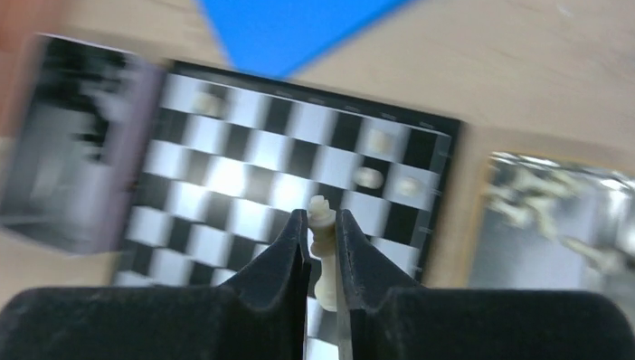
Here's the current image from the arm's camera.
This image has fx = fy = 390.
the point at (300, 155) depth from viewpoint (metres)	0.340
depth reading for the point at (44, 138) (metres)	0.407
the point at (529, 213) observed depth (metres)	0.310
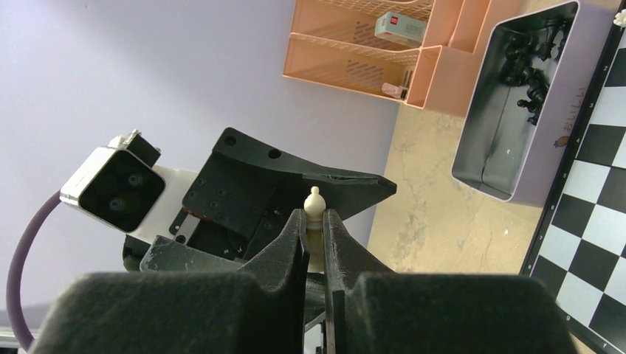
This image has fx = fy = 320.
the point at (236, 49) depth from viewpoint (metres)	0.691
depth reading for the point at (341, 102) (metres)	0.743
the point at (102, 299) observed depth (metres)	0.032
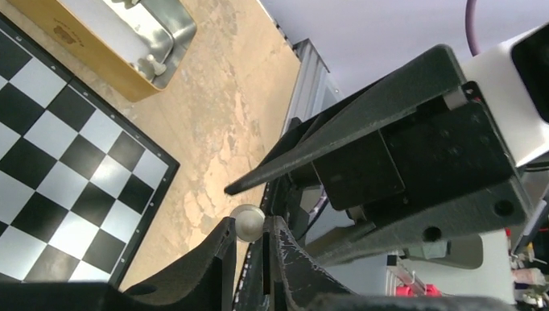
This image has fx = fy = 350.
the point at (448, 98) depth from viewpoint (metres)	0.166
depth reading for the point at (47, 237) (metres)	0.280
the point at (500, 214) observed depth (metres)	0.154
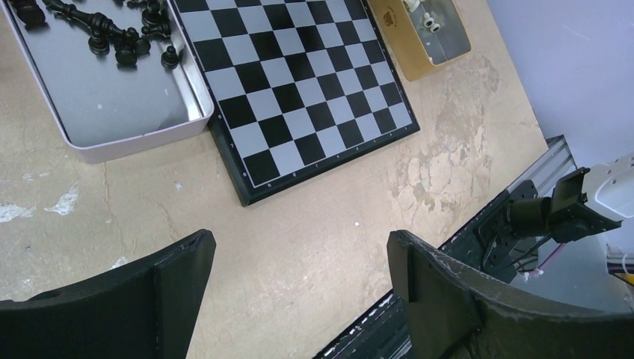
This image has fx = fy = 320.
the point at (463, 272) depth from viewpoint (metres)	0.094
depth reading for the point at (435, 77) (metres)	0.531
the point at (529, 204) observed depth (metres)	0.511
